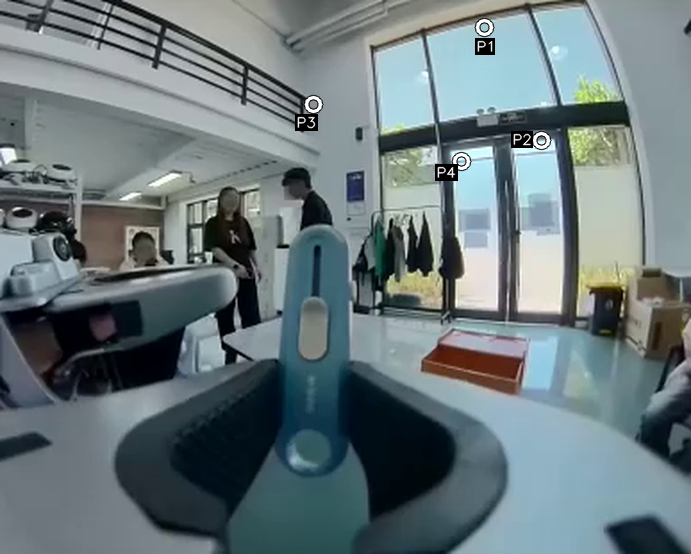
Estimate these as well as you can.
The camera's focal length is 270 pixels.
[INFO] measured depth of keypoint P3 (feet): 13.1
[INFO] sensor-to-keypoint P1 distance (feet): 8.9
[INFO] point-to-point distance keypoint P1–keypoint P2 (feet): 6.3
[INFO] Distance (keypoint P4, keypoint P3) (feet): 8.6
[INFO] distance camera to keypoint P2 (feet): 9.1
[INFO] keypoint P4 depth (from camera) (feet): 11.0
